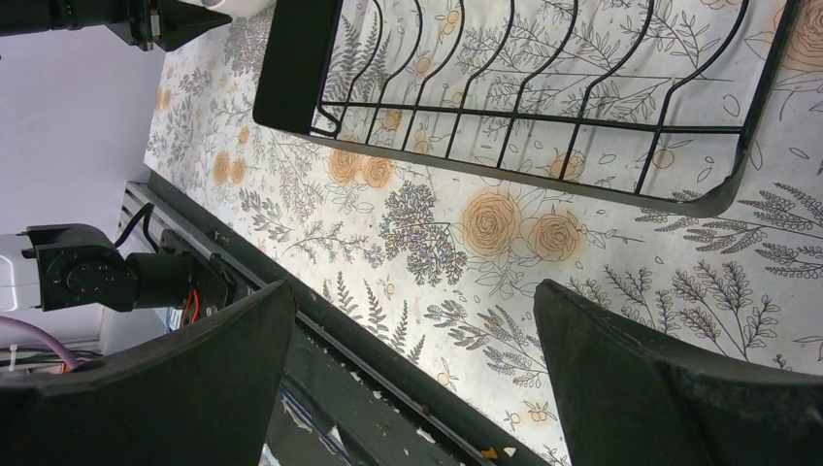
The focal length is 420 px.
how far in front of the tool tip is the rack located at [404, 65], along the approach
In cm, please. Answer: Approx. 21.5 cm.
